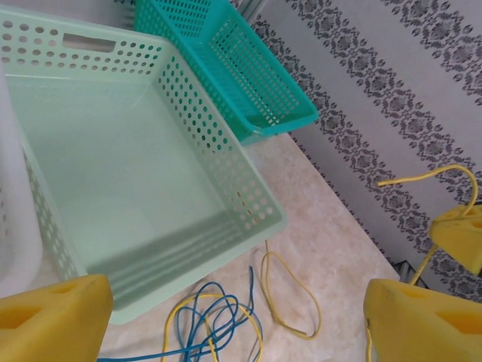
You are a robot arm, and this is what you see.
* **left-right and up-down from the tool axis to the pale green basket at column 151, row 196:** 111 millimeters to the left, 111 millimeters down
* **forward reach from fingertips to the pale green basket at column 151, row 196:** 266 millimeters
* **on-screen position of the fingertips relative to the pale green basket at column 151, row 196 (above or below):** below
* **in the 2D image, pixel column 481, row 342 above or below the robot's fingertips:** below
